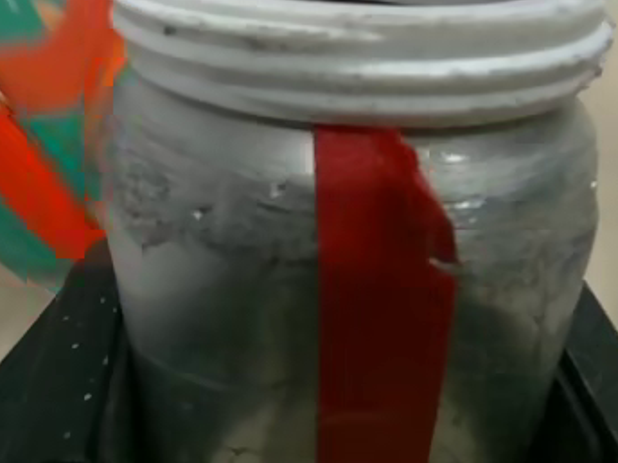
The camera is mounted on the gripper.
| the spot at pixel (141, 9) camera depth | 5 cm |
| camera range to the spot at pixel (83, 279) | 7 cm |
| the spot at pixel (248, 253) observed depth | 5 cm |
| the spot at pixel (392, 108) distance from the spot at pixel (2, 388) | 4 cm |
